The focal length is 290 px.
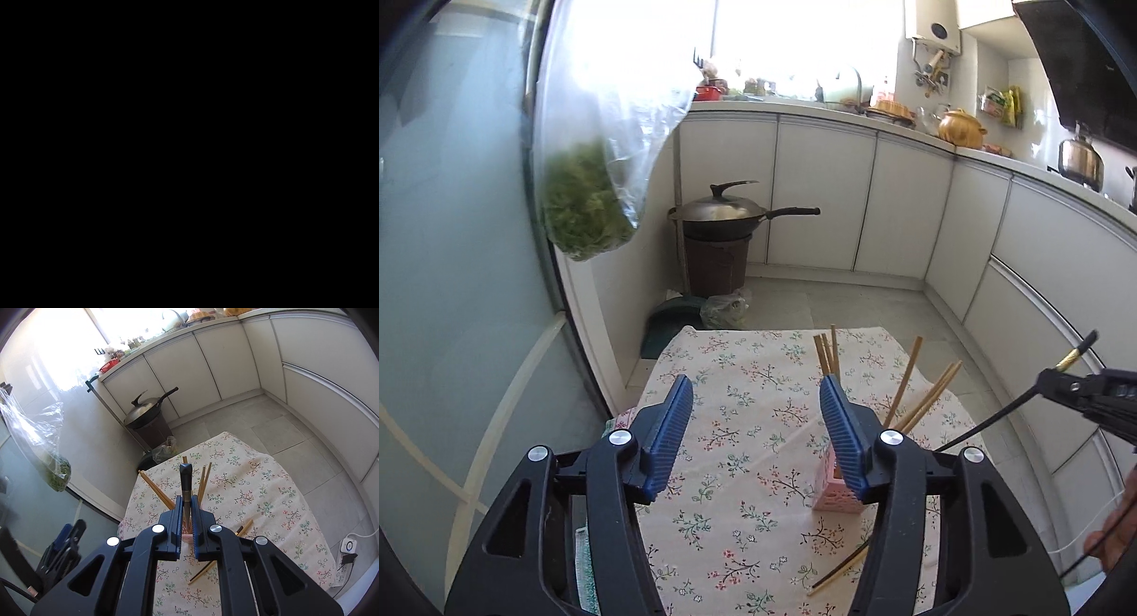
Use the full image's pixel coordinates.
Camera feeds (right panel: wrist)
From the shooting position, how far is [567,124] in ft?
0.499

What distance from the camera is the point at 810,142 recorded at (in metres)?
0.996

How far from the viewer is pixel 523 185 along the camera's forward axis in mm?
211

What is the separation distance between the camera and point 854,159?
1022mm

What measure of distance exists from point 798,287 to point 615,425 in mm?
1049

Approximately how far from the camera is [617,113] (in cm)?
16.6

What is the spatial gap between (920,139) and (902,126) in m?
0.183

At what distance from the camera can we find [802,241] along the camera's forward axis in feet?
4.063

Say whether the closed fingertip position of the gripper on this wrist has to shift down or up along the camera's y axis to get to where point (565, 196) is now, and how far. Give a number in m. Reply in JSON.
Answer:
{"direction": "up", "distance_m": 0.122}

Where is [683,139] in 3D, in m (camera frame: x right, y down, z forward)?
(-0.292, -0.671, 0.986)

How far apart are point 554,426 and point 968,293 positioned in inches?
52.12

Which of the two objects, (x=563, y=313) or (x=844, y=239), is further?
(x=844, y=239)

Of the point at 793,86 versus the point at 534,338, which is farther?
the point at 793,86

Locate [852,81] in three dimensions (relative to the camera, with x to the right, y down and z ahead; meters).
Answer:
(0.485, -1.170, 1.102)

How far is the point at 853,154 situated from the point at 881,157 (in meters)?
0.125

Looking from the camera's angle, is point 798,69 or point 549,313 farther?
point 798,69

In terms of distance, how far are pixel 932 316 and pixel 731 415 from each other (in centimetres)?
115.7

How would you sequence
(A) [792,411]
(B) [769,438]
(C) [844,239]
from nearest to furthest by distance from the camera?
(B) [769,438], (A) [792,411], (C) [844,239]

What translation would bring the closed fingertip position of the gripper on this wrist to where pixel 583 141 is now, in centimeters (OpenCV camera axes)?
(-13.0, -16.0, 3.1)

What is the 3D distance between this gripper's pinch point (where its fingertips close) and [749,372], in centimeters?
37.9

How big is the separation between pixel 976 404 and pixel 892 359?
0.568 m

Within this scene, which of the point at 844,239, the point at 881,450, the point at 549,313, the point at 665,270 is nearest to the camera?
the point at 881,450

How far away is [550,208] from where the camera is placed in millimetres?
180

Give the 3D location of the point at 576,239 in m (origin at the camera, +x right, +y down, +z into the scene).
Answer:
(-0.141, -0.054, 0.191)

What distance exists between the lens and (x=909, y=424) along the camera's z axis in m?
0.270

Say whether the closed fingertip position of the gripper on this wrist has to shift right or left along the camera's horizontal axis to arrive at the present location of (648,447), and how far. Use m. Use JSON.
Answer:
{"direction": "left", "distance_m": 0.031}

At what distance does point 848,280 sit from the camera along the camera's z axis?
1.352 metres
